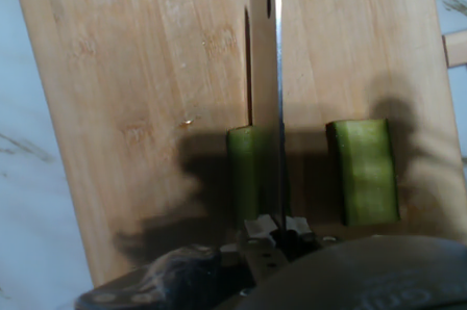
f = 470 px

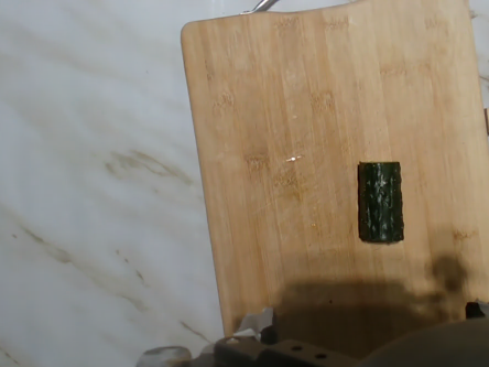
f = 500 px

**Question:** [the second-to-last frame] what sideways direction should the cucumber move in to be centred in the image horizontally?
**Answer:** left

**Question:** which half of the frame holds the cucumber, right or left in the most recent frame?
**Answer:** right

